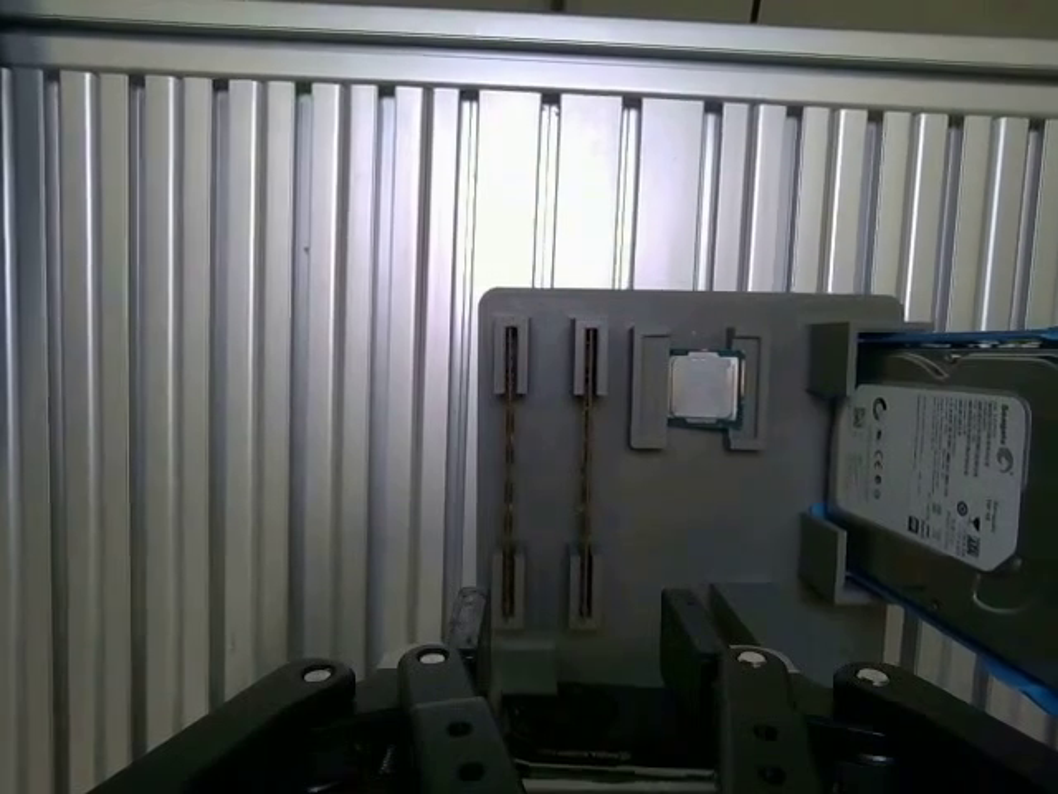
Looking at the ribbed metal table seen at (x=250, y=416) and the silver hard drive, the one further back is the ribbed metal table.
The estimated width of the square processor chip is 1.2 inches.
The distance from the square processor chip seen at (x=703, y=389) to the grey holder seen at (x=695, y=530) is 2.7 inches.
